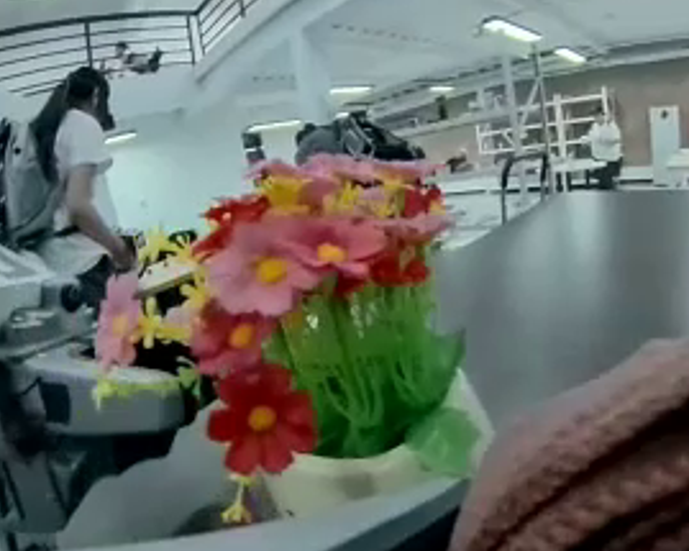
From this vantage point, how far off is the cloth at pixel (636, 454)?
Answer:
Roughly 4.7 centimetres from the viewpoint.
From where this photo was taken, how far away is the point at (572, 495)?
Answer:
Approximately 5.2 centimetres.
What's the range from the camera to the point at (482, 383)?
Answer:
Estimated at 28.4 centimetres.
